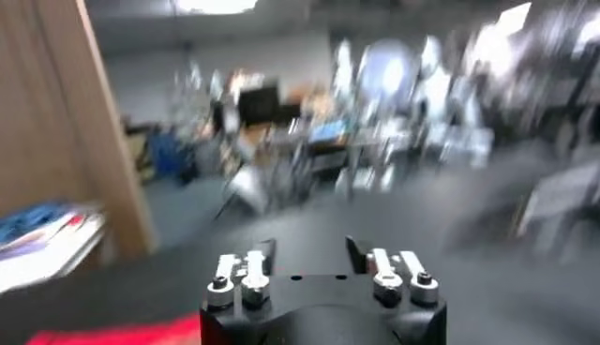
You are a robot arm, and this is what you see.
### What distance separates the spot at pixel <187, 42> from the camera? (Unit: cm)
691.2 cm

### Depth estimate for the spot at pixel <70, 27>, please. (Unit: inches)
35.4 in

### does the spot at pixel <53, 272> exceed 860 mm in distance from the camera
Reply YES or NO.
NO

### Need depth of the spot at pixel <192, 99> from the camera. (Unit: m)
7.152 m

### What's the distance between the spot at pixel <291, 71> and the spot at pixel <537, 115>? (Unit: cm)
559.2 cm

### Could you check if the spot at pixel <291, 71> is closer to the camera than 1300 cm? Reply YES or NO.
YES

